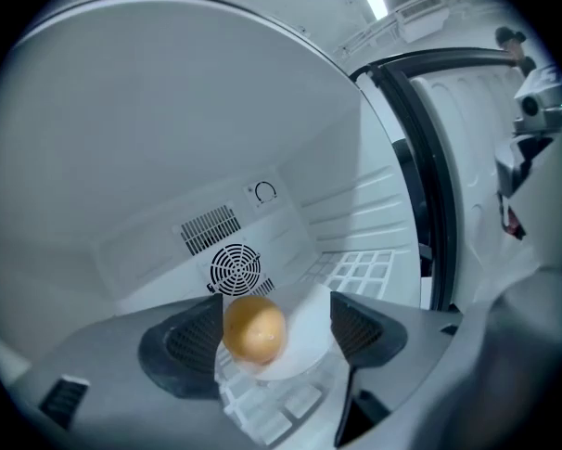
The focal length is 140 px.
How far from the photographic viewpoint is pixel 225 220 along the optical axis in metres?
0.233

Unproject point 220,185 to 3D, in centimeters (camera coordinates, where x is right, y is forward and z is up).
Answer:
(-10.8, 23.2, 7.1)

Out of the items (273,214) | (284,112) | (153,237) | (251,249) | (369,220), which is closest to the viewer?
(284,112)

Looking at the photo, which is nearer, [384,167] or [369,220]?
[384,167]

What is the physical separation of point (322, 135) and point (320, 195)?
4.18 inches

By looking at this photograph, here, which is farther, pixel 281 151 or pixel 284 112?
pixel 281 151

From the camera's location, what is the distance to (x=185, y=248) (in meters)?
0.187

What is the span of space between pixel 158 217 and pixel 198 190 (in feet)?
0.253

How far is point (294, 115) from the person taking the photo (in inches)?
5.33

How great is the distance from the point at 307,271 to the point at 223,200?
0.220 m

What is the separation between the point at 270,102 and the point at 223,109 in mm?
44

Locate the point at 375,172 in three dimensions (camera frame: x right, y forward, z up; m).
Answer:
(0.136, 0.174, 0.076)

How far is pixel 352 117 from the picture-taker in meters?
0.157

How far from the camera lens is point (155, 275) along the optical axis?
154 mm

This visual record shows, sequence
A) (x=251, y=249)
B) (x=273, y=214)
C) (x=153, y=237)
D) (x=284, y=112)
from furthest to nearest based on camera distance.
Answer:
(x=273, y=214), (x=251, y=249), (x=153, y=237), (x=284, y=112)

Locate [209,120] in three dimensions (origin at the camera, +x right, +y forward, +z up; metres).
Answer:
(-0.056, 0.088, 0.083)

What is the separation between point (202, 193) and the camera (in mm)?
214

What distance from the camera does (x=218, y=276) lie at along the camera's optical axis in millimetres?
207

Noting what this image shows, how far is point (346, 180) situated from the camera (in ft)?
0.691

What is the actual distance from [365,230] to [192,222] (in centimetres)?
28.9

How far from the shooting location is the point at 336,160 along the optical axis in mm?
208

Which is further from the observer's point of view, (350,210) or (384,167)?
(350,210)

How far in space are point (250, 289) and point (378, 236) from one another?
24.0 centimetres
